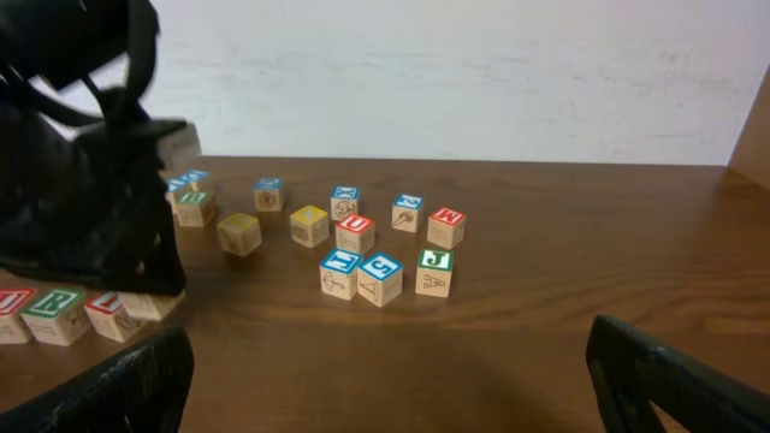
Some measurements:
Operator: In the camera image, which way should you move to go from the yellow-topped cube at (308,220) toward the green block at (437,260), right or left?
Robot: Right
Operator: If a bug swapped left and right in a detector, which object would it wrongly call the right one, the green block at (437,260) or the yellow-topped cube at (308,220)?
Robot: The yellow-topped cube
